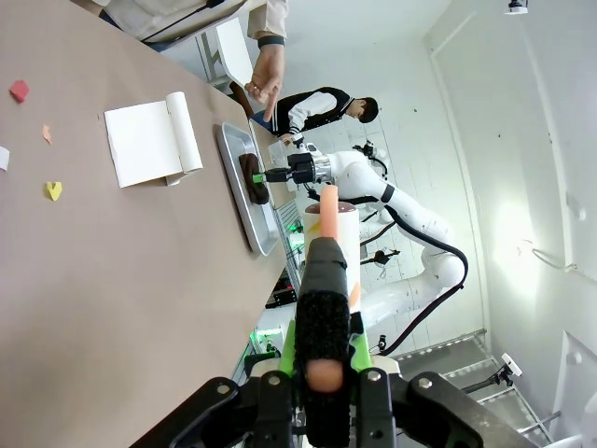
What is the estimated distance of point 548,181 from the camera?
2.131 meters

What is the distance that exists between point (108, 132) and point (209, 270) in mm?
300

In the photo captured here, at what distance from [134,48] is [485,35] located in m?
2.933

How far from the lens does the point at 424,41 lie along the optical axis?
11.174ft

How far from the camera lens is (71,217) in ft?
0.922

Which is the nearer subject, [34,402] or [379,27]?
[34,402]

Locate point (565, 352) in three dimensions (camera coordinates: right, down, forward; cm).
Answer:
(234.9, 108.2, 216.1)

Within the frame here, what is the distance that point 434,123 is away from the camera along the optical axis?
362.0cm

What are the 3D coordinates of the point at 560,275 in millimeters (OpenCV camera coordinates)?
(2156, 384, 2180)

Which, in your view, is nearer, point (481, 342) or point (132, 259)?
point (132, 259)

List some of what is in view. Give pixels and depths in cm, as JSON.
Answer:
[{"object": "roller", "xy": [324, 308], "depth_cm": 10.6}]

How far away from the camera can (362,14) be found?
2788mm

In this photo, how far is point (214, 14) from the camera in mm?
601

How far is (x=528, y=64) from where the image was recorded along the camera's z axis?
74.26 inches

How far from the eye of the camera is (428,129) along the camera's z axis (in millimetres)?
3643

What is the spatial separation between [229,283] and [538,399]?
380.3 centimetres

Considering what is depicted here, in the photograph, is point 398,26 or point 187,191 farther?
point 398,26

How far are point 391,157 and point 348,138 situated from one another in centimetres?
54.1
